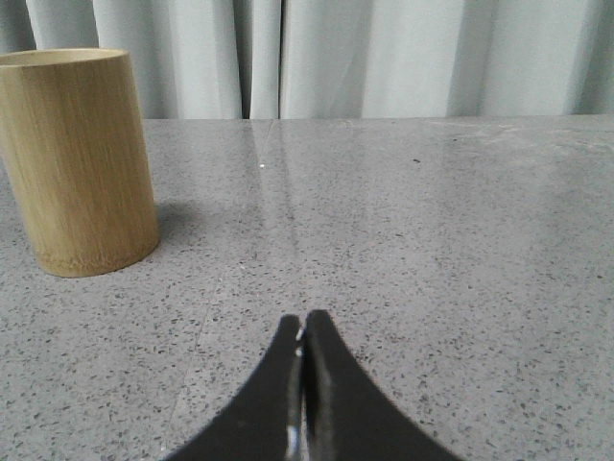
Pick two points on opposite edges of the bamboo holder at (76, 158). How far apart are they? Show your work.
True span ≈ 14.9 cm
Edge pixels: (58, 49), (92, 276)
Span in pixels = √((92 - 58)² + (276 - 49)²) = 230 px
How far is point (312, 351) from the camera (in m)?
0.092
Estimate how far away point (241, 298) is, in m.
0.276
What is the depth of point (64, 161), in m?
0.265
